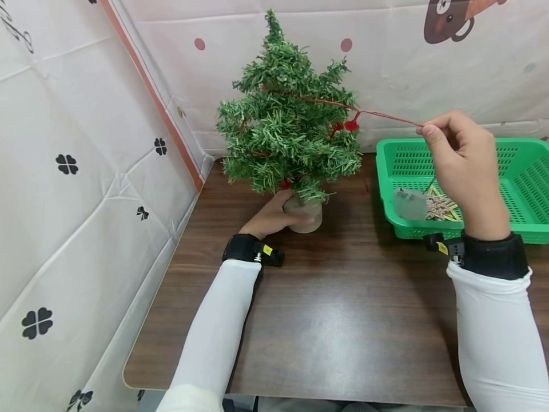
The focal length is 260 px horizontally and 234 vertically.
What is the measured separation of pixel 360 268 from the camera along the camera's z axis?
0.48 m

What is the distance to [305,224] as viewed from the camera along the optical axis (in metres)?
0.51

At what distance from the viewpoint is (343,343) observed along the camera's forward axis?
15.84 inches

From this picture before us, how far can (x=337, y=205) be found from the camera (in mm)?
595

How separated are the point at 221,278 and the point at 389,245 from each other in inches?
12.56

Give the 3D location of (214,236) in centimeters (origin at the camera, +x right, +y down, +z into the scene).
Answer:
(-12.7, 7.2, 58.1)

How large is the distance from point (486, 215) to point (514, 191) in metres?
0.39

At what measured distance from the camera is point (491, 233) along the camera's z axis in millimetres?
274

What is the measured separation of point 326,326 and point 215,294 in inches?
7.31

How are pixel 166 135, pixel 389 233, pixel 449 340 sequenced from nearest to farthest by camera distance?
pixel 449 340 → pixel 389 233 → pixel 166 135

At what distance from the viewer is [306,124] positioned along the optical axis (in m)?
0.40

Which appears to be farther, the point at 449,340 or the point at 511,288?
the point at 449,340

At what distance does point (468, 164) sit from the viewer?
265mm

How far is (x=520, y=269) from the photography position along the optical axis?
0.880 ft

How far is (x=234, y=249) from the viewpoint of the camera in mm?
481

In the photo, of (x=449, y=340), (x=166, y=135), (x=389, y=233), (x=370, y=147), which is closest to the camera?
(x=449, y=340)

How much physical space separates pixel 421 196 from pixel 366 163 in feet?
0.91

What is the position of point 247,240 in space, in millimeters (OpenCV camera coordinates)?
(-48, 70, 493)

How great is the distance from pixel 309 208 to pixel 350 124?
240 millimetres

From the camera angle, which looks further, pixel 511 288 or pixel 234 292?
pixel 234 292

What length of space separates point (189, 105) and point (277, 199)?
0.30m

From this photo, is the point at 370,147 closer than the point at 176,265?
No

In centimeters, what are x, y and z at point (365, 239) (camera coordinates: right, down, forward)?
(18.4, 7.5, 51.9)
